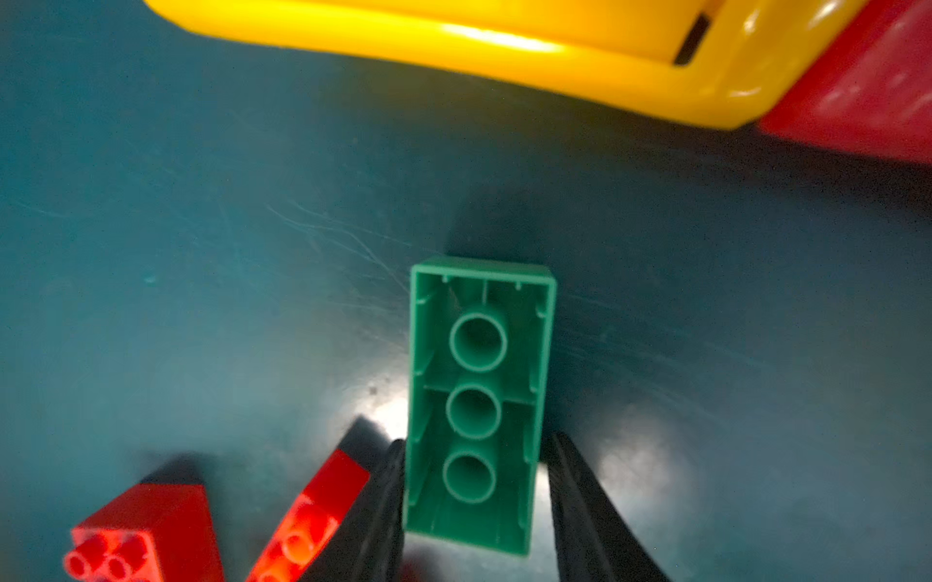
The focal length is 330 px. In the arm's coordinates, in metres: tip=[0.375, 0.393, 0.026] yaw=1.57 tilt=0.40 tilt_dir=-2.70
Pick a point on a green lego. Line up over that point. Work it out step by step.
Green lego: at (474, 403)
Where the gripper would land: (462, 459)
Gap right in the picture ≈ 0.004 m
Gap up in the picture ≈ 0.017 m
Picture right, in the arm's axes = (cos(yaw), sin(yaw)) = (cos(1.57), sin(1.57)) = (0.001, 1.000)
Picture up, in the arm's axes = (-sin(yaw), cos(yaw)) = (-1.000, 0.001)
Move = gap right × picture right + gap up × picture up = 0.004 × (0.001, 1.000) + 0.017 × (-1.000, 0.001) = (-0.017, 0.004) m
Goal = tip + move = (0.375, 0.393) + (-0.017, 0.004) = (0.358, 0.397) m
Length of the move = √((-0.017)² + 0.004²) = 0.017 m
Lined up to begin with (within 0.02 m)? 0.017 < 0.02, so yes
